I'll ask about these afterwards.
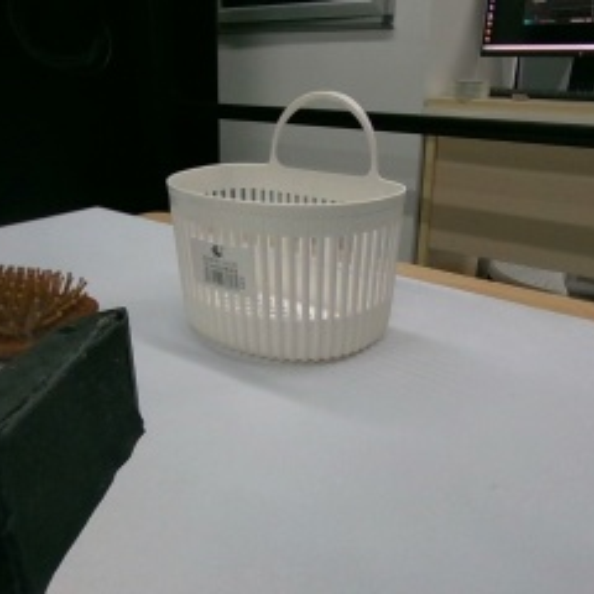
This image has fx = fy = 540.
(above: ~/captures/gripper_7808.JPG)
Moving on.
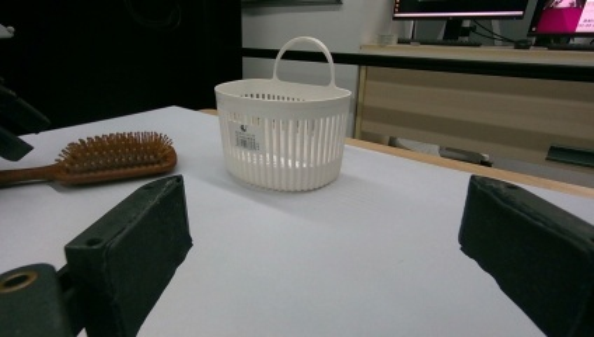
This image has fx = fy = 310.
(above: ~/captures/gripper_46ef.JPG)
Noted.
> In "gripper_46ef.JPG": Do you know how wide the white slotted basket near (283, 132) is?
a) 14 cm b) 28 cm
a
